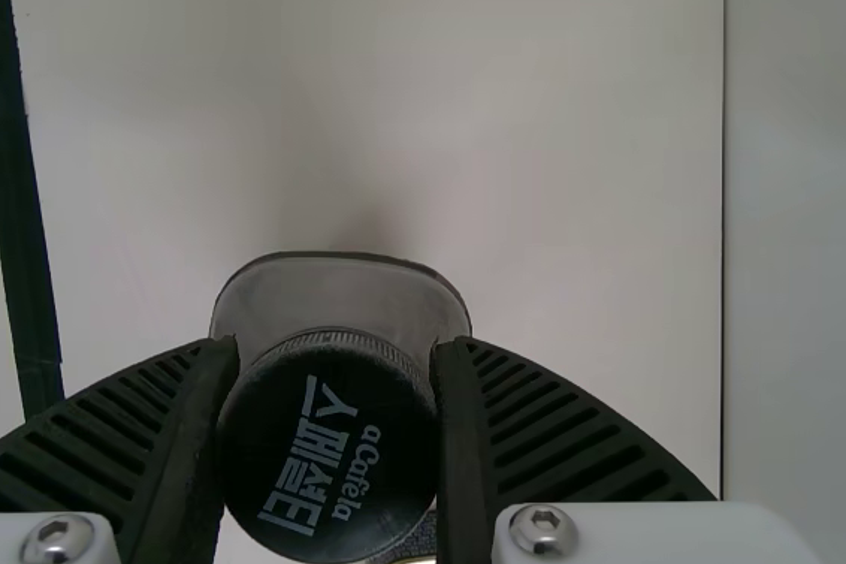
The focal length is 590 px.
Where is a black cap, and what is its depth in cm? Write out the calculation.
Pixel: (328, 460)
Endpoints: (328, 331), (328, 563)
Size in the image = 563 - 331 = 232 px
Physical size ≈ 3.9 cm
Depth = focal length * physical size / size in the image = 590 * 3.9 / 232 = 9.9 cm
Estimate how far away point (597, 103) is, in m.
0.253
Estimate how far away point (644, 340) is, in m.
0.268
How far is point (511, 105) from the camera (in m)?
0.251
